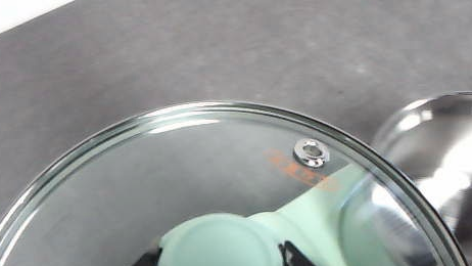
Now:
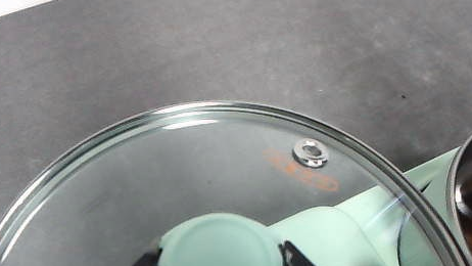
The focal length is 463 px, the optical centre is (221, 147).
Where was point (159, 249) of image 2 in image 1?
on the gripper
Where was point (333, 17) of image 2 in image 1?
[264, 22]
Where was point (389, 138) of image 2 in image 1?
hidden
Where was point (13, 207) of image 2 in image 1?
moved
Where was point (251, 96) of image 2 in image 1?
hidden
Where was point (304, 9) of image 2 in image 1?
[235, 18]
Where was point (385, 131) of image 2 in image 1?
hidden
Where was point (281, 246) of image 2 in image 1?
on the gripper
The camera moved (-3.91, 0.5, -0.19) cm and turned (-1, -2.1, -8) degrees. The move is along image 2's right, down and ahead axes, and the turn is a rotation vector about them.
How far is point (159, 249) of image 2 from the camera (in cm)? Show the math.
Same point in image 1: it moves with the camera, so can't triangulate
Estimated depth ≈ 11.6 cm
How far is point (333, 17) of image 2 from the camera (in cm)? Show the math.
Same point in image 1: (264, 22)
Lens distortion: small
With the camera's turn undone = (264, 22) rotated by (1, 2.1, 8) degrees = (299, 21)
Shift in x = 299 − 333 = -34 px
Pixels from centre = 299 − 221 = 78 px
Depth = (focal length × move right − pixels from centre × move ahead) / shift = (463 × (-3.91) − 78 × (-0.19)) / (-34) = (-1810.33 − (-14.82)) / (-34) = -1795.51 / (-34) = 52.8 cm
